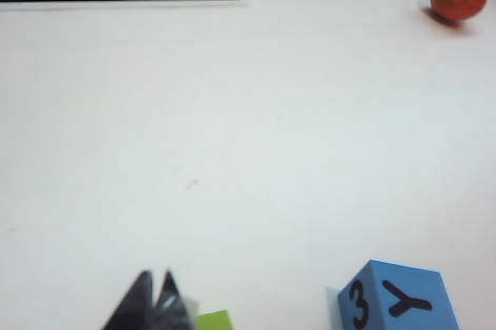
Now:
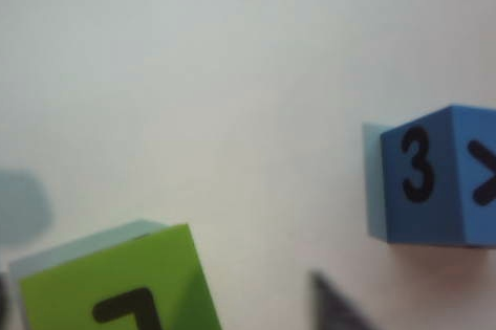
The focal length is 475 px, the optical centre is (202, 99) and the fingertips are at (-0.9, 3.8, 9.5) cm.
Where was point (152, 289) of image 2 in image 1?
out of view
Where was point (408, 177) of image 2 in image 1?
[355, 315]
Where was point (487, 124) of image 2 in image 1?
[392, 271]
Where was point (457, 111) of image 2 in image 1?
[374, 263]
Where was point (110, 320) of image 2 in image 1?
out of view
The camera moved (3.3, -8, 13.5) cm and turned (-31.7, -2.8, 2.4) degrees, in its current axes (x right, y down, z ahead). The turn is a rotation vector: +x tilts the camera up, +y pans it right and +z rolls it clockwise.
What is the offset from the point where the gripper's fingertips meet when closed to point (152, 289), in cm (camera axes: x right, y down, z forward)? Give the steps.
In image 1: out of view, so can't triangulate
Depth by eye ≈ 14.1 cm
Right of the camera = (x - centre x) * depth / focal length = (152 - 202) * 14.1 / 475 = -1.5 cm
Down from the camera = (y - centre y) * depth / focal length = (289 - 99) * 14.1 / 475 = 5.6 cm
From the fingertips = (right, down, depth) - fingertips = (-1.5, 5.6, 14.1) - (-0.9, 3.8, 9.5) = (-0.6, 1.8, 4.6) cm
Would the fingertips close on that exact spot? no
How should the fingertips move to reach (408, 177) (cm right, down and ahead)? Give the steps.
In image 1: (355, 315)
Lens distortion: small
Corrected for the turn = (355, 315) rotated by (31.7, 2.8, -2.4) degrees = (371, 33)
Shift in y = 33 - 177 = -144 px
Pixels from centre = 33 - 99 = -66 px
Depth = (focal length * move down - pixels from centre * move ahead) / shift = (475 * (-8) - (-66) * 13.5) / (-144) = (-3800 - (-891)) / (-144) = -2909 / (-144) = 20.2 cm
Right of the camera = (x - centre x) * depth / focal length = (408 - 202) * 20.2 / 475 = 8.8 cm
Down from the camera = (y - centre y) * depth / focal length = (177 - 99) * 20.2 / 475 = 3.3 cm
From the fingertips = (right, down, depth) - fingertips = (8.8, 3.3, 20.2) - (-0.9, 3.8, 9.5) = (9.7, -0.5, 10.7) cm
Would the fingertips close on that exact spot? no
